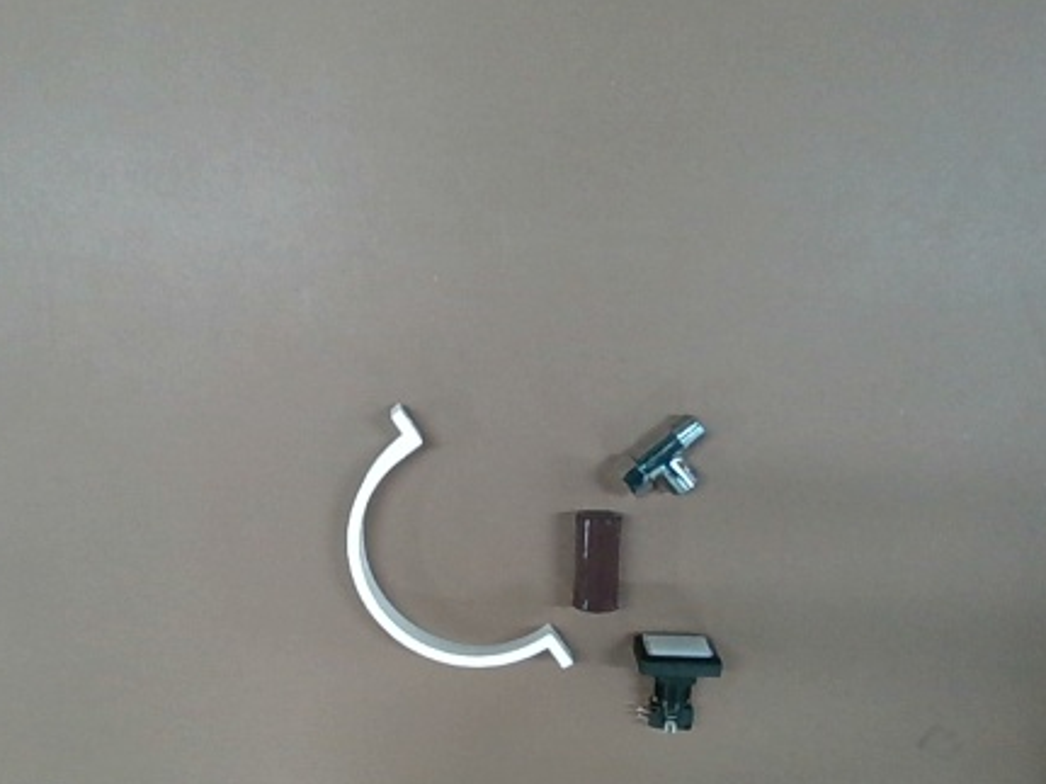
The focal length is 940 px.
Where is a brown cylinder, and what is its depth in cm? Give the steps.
Position in the image: (598, 530)
Edge pixels: (595, 612), (598, 511)
Size in the image = √((598 - 595)² + (612 - 511)²) = 101 px
Physical size ≈ 6.4 cm
Distance from the camera = focal length · physical size / size in the image = 940 · 6.4 / 101 = 59.6 cm
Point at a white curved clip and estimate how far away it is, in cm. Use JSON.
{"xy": [430, 646], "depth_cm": 61.3}
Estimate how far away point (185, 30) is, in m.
0.572
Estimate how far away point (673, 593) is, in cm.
61.3
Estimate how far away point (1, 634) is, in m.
0.656
